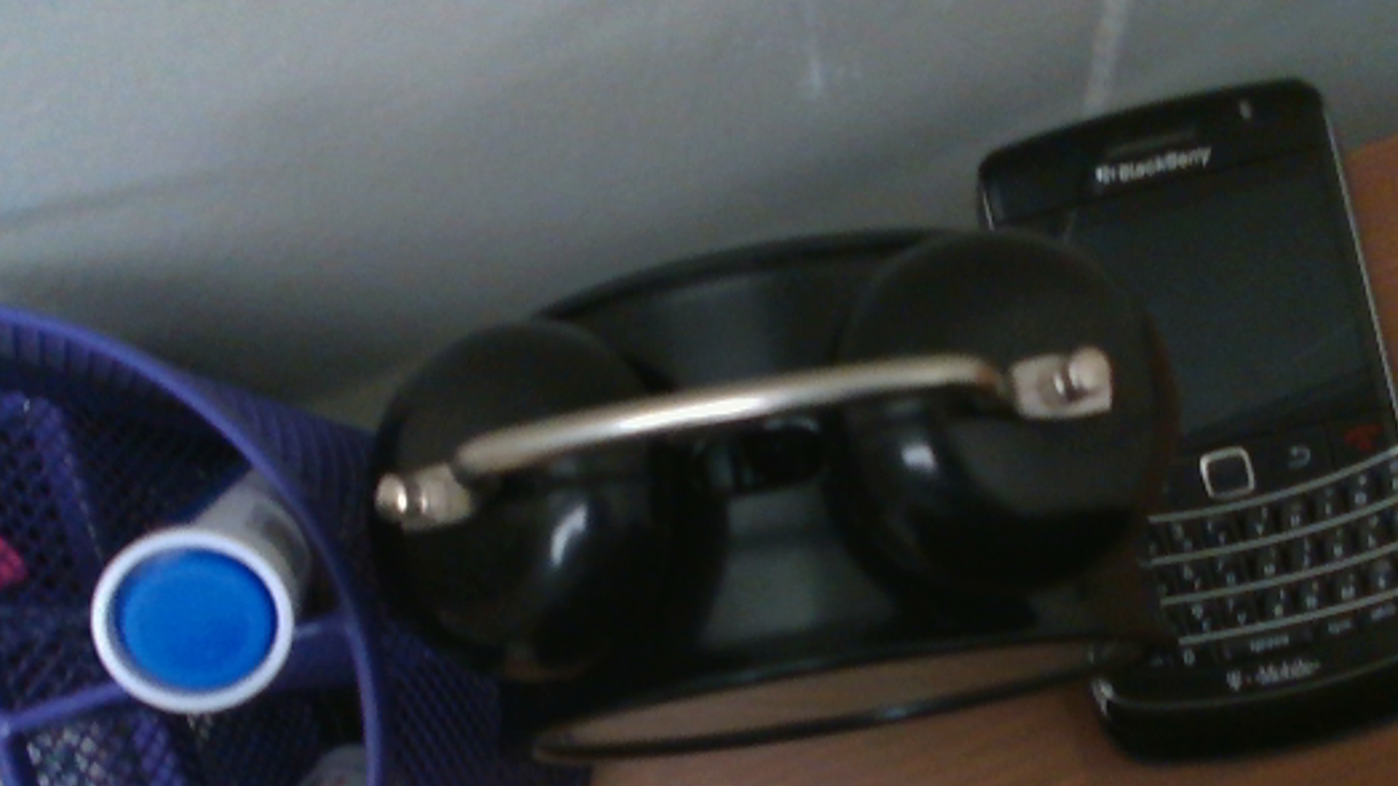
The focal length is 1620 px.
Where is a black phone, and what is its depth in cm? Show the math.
Location: (1292, 565)
Opposite edges: (1145, 107), (1291, 742)
Size in the image = √((1291 − 1145)² + (742 − 107)²) = 652 px
Real size ≈ 10.6 cm
Depth = focal length × real size ÷ size in the image = 1620 × 10.6 ÷ 652 = 26.3 cm
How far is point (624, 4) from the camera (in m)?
0.198
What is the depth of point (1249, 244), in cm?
26.4
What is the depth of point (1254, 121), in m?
0.265
